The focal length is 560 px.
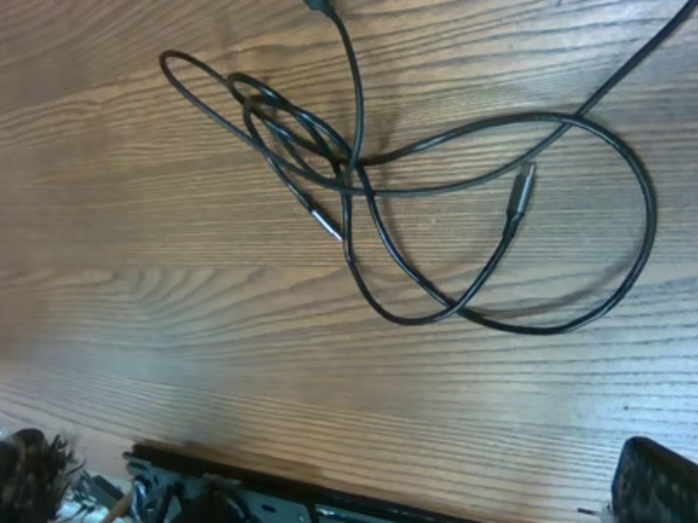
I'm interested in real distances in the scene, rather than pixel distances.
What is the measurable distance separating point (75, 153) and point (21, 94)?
79 mm

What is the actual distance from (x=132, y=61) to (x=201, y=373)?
27.6 centimetres

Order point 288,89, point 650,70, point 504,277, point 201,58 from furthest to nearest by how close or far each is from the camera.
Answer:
point 201,58, point 288,89, point 504,277, point 650,70

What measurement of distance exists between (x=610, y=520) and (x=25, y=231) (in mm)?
589

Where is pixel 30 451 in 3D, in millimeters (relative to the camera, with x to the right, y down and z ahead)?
(-48, 29, 84)

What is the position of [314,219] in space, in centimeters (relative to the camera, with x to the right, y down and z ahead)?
(-2.5, -3.0, 40.2)

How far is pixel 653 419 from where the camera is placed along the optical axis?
333 mm

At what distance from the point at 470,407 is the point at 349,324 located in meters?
0.104

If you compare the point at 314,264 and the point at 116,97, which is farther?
the point at 116,97

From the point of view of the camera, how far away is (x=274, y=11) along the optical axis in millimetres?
361

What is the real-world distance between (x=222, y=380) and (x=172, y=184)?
181 mm

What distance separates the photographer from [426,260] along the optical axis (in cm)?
37.0

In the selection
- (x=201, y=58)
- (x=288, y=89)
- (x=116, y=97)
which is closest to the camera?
(x=288, y=89)

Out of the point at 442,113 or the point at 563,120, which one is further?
the point at 442,113

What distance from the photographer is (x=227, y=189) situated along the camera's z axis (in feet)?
1.413

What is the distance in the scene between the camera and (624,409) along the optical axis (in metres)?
0.340

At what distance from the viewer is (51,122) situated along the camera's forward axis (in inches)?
19.80

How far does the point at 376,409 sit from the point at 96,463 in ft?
1.408

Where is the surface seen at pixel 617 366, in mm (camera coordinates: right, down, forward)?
(159, 62, 333)

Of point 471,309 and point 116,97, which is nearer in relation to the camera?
point 471,309

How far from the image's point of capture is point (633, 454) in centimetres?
9.2

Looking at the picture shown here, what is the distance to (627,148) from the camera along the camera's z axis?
291 mm

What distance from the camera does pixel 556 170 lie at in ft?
1.024
